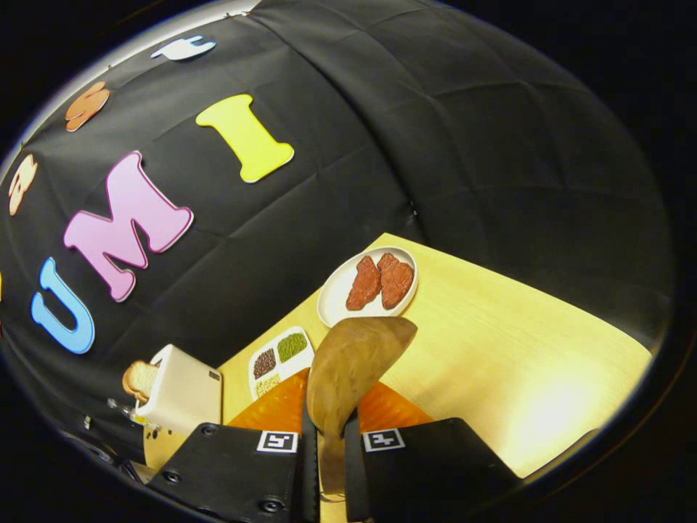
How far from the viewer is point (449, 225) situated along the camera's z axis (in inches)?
29.99

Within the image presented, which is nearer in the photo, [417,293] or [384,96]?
[417,293]

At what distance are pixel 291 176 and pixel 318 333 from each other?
45.9 cm

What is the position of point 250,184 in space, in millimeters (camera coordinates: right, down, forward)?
(-246, -228, 532)

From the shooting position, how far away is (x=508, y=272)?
73.1 centimetres

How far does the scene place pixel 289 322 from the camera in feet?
1.55

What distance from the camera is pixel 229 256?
53.6 centimetres

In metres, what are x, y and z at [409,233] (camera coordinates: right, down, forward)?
(0.219, -0.113, 0.814)

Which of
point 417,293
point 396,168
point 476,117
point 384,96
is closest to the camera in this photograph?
point 417,293

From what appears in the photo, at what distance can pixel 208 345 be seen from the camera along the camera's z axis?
1.758 feet

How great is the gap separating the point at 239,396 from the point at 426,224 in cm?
81.8

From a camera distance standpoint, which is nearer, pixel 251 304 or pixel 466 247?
pixel 251 304

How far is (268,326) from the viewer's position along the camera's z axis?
2.016ft

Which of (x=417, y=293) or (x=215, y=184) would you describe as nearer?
(x=417, y=293)

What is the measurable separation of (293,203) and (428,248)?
0.38m

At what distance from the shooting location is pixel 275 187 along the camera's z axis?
0.56 metres

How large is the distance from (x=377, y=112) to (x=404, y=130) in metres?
0.11

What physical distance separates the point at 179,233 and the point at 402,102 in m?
0.75

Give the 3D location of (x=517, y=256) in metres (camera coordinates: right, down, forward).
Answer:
(0.601, -0.026, 0.665)

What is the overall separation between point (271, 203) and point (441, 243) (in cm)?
61.9

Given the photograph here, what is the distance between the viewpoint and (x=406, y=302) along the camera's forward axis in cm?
32.6

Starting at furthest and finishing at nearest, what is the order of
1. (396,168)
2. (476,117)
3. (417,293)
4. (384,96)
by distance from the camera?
(396,168), (384,96), (476,117), (417,293)

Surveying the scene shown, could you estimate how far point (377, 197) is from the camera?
0.72 m
